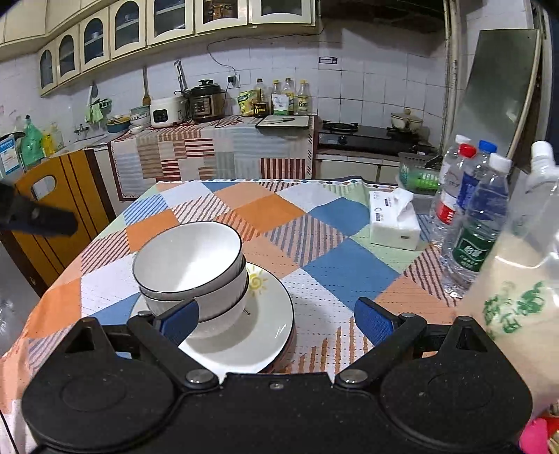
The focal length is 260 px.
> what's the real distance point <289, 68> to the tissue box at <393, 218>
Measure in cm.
148.4 centimetres
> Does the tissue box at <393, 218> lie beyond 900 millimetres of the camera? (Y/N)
N
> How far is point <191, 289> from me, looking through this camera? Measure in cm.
21.2 centimetres
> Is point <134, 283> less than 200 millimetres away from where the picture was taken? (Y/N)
N
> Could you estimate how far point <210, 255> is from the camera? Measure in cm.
28.7 centimetres
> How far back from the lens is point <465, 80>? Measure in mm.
792 millimetres
